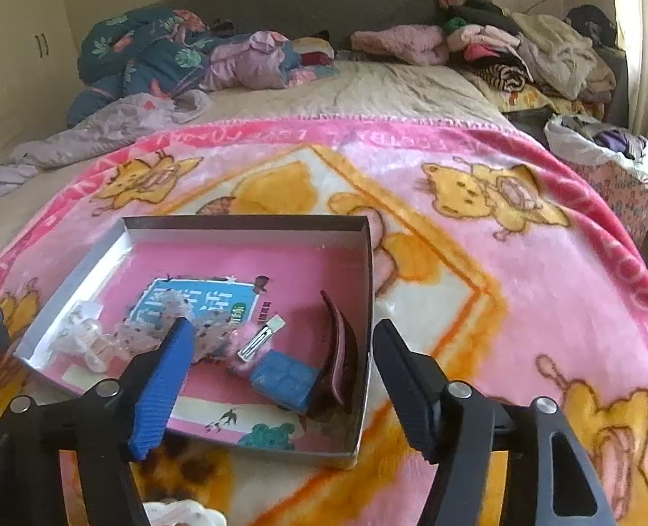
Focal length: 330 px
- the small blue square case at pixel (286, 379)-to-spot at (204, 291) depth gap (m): 0.093
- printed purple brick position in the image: Not found
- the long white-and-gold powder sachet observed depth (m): Not found
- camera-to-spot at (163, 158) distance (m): 0.572
